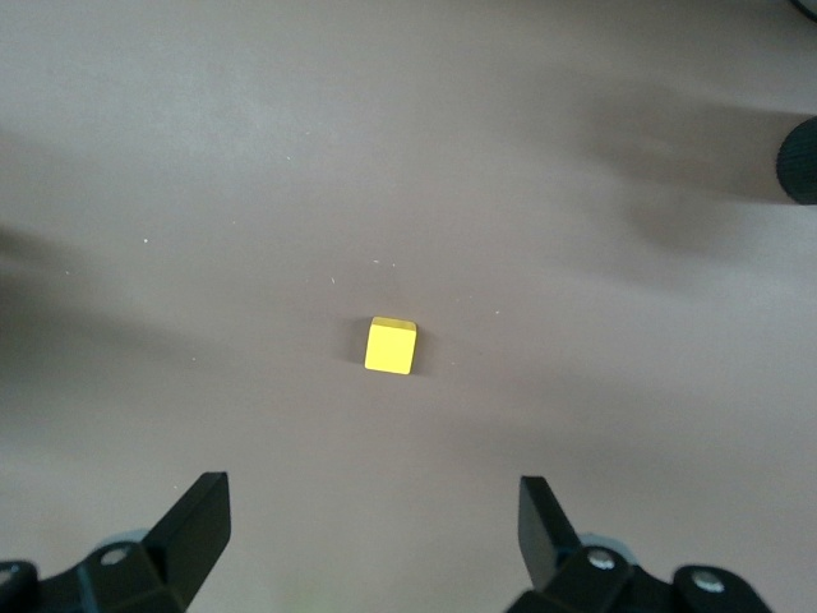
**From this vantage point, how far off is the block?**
530 millimetres

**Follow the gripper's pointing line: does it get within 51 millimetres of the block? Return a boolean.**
true

